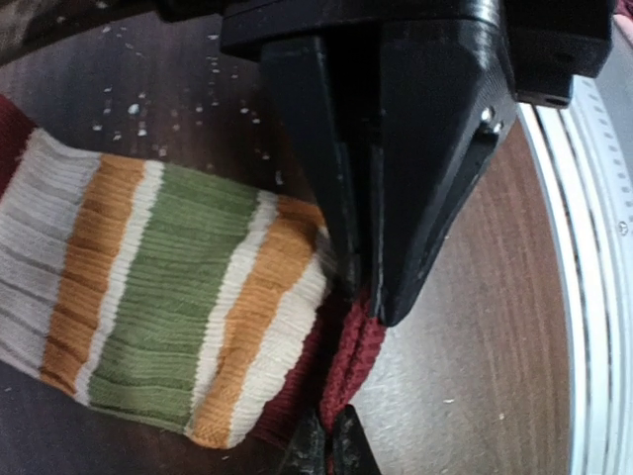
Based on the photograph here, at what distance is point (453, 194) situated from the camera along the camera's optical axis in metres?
0.09

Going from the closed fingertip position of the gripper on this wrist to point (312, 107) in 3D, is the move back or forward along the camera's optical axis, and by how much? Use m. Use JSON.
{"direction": "back", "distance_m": 0.024}

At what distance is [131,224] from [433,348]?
0.373 ft

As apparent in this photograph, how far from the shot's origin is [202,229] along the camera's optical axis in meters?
0.10

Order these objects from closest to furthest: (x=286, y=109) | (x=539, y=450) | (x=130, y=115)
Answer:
(x=286, y=109) < (x=130, y=115) < (x=539, y=450)

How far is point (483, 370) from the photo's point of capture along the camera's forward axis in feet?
0.40

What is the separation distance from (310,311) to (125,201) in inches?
2.68

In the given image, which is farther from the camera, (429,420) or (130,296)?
(429,420)

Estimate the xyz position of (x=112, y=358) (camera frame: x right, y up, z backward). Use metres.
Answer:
(-0.063, -0.033, -0.082)

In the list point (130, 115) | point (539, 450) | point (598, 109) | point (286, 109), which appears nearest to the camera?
point (286, 109)

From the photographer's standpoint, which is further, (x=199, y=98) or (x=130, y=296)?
(x=199, y=98)

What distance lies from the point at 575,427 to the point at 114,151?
0.26 metres

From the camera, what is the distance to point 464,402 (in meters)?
0.12

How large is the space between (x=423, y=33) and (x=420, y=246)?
0.155ft

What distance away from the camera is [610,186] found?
0.558ft

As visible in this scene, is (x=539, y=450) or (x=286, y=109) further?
(x=539, y=450)

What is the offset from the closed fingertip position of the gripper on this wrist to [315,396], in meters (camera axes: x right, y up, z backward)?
(-0.004, 0.008, 0.000)

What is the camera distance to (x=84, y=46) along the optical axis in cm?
9.8

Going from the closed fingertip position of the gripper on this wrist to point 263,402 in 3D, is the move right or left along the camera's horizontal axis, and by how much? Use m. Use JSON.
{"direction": "left", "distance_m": 0.019}

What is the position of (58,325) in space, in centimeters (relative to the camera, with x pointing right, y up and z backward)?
(-8.4, -2.4, -8.0)

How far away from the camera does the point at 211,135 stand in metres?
0.11

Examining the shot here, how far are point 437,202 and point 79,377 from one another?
0.11 m

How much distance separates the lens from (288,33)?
62mm

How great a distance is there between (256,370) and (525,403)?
12.6cm

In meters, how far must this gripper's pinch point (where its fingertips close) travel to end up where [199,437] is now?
0.04

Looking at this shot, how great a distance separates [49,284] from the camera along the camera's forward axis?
3.23 inches

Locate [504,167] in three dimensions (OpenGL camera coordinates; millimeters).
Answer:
(87, 39, -143)
